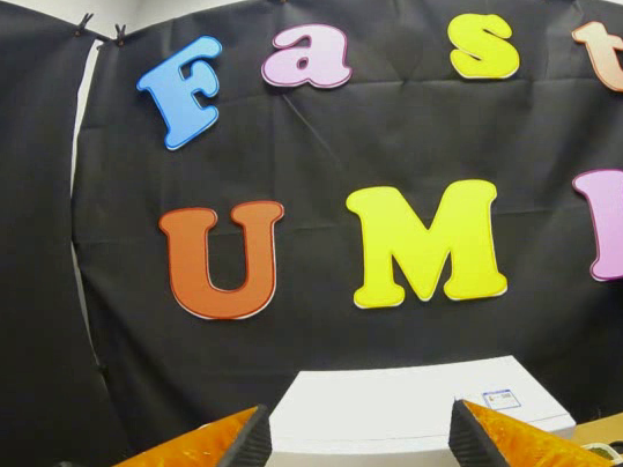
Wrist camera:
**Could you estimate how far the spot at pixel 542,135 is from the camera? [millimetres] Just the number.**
735

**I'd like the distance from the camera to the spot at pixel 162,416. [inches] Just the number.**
32.2

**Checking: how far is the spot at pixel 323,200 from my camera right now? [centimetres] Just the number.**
81.7

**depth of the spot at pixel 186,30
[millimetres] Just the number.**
915

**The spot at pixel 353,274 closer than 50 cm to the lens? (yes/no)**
No.

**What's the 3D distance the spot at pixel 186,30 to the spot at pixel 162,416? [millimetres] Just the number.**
1233

